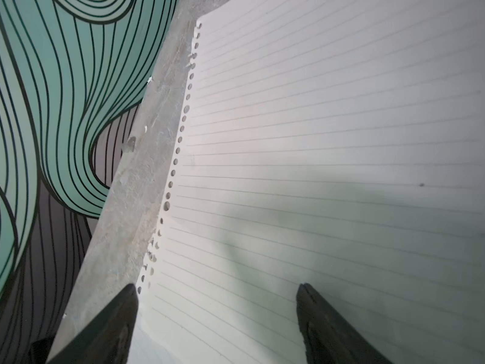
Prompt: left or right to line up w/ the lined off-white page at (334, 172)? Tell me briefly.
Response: I'm going with right.

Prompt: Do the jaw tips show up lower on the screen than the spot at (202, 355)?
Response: No.

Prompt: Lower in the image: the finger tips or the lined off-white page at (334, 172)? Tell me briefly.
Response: In the image, the finger tips appear lower than the lined off-white page at (334, 172).

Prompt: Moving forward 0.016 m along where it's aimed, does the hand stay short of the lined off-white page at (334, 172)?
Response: yes

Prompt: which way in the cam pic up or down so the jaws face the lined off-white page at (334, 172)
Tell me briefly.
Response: Go up.

